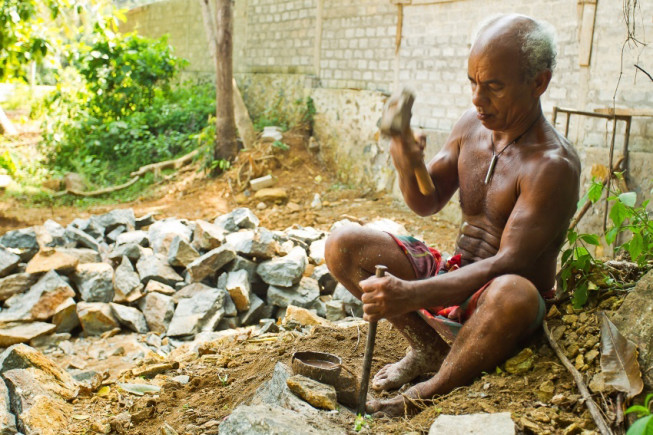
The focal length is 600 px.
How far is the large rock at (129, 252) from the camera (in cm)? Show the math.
Opposite edges: (111, 251), (151, 252)
Actual span ~ 38.4 cm
Span in pixels = sqrt((151 - 111)**2 + (252 - 251)**2) = 40 px
Depth = focal length * actual span / span in pixels = 600 * 38.4 / 40 = 576.0 cm
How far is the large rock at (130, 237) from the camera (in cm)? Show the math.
Opposite edges: (116, 239), (148, 240)
Actual span ~ 33.6 cm
Span in pixels = sqrt((148 - 116)**2 + (240 - 239)**2) = 32 px
Depth = focal length * actual span / span in pixels = 600 * 33.6 / 32 = 630.0 cm
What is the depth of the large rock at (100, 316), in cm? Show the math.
Opposite edges: (78, 318), (116, 318)
Actual span ~ 30.8 cm
Span in pixels = 116 - 78 = 38 px
Depth = focal length * actual span / span in pixels = 600 * 30.8 / 38 = 486.3 cm
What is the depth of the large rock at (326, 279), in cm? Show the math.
Opposite edges: (317, 266), (332, 294)
Actual span ~ 28.6 cm
Span in pixels = sqrt((332 - 317)**2 + (294 - 266)**2) = 32 px
Depth = focal length * actual span / span in pixels = 600 * 28.6 / 32 = 536.2 cm
